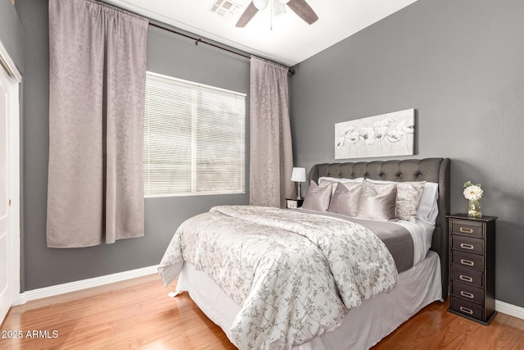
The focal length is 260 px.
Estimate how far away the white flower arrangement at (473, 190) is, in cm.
221.9
